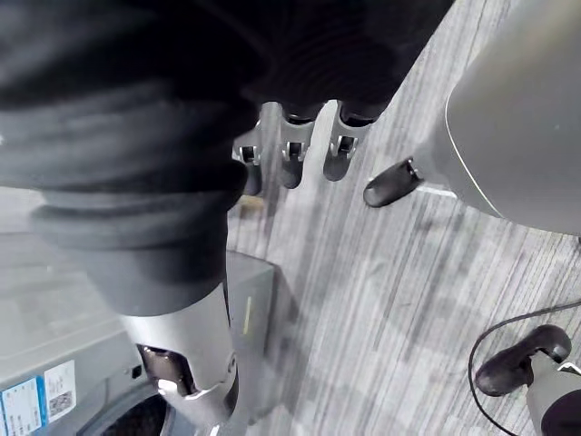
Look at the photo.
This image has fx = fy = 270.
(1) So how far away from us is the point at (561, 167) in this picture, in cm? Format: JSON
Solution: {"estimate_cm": 11.8}
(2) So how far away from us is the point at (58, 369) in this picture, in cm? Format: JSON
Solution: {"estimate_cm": 28.7}
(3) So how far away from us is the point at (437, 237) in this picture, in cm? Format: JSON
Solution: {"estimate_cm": 59.0}
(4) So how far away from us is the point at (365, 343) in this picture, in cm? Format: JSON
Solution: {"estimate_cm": 66.4}
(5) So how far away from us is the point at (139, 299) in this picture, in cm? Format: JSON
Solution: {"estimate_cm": 5.8}
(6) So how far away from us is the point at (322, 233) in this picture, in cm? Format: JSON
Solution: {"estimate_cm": 68.5}
